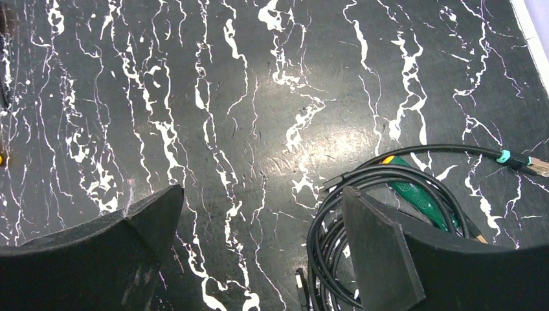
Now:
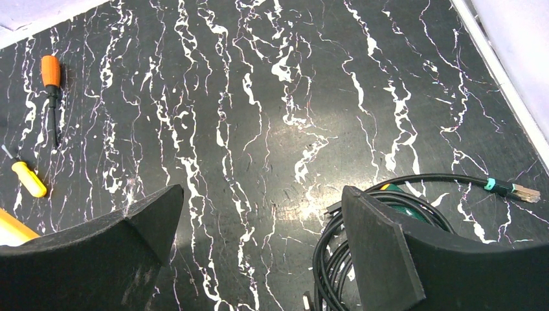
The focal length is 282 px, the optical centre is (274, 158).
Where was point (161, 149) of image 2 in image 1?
[131, 111]
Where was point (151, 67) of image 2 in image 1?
[111, 9]
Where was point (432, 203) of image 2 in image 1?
[438, 177]
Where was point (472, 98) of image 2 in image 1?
[493, 55]
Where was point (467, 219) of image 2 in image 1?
[474, 194]
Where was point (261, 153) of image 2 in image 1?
[248, 118]
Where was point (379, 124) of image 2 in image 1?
[383, 84]
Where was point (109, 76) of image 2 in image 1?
[59, 19]
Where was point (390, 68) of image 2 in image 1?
[400, 15]
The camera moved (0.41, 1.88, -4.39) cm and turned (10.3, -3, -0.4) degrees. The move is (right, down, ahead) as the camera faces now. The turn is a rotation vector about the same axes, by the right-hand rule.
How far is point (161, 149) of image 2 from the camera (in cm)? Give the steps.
In image 1: (131, 111)
Lens distortion: small
Corrected for the turn = (131, 111) rotated by (-10.3, 3, 0.4) degrees = (151, 162)
Disparity in y = 162 - 149 = 13 px
Pixels from centre = 162 - 158 = 4 px
Depth = (focal length × move down - pixels from centre × move ahead) / disparity = (282 × 1.88 - 4 × (-4.39)) / 13 = (530.16 - (-17.56)) / 13 = 547.72 / 13 = 42.1 cm
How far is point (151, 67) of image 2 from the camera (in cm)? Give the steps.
In image 1: (111, 9)
Lens distortion: small
Corrected for the turn = (111, 9) rotated by (-10.3, 3, 0.4) degrees = (142, 71)
Disparity in x = 142 - 151 = -9 px, too small to triangulate
Depth ≈ 46.6 cm
